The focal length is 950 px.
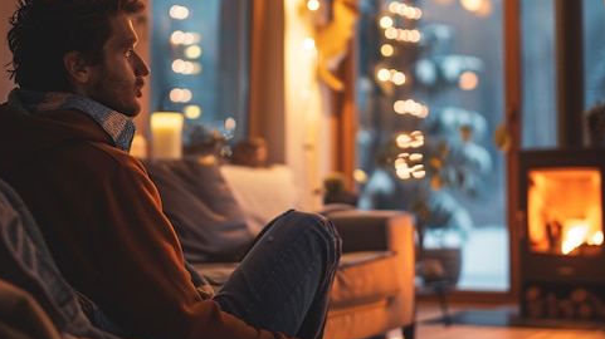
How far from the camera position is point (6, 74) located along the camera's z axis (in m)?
3.52

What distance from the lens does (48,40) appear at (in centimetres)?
158

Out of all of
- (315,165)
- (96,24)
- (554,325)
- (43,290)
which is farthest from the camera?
(315,165)

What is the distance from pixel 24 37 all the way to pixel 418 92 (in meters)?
5.24

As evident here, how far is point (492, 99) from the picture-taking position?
6.39m

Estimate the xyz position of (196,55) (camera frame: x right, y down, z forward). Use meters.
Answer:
(-0.59, -0.63, 5.30)

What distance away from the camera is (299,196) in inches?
181

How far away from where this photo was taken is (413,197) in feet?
21.6

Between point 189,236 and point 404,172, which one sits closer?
point 189,236

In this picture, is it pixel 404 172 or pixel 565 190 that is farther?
pixel 404 172

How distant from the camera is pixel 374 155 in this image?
6780 mm

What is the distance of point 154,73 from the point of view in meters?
4.93

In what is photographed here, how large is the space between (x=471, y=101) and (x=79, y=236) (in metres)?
5.29

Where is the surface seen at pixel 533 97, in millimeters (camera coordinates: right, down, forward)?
(1511, -472, 6222)

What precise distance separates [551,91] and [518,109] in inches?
9.5

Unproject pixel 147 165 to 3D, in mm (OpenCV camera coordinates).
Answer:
(-551, -16, 3396)

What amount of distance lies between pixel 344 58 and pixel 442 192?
1155 millimetres

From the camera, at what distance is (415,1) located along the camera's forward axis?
665 cm

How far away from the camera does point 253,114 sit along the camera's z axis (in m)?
5.74

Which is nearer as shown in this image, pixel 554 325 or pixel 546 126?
pixel 554 325

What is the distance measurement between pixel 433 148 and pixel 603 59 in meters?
1.25

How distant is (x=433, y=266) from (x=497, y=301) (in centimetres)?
132

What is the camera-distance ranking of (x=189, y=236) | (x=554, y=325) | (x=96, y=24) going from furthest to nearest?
(x=554, y=325), (x=189, y=236), (x=96, y=24)
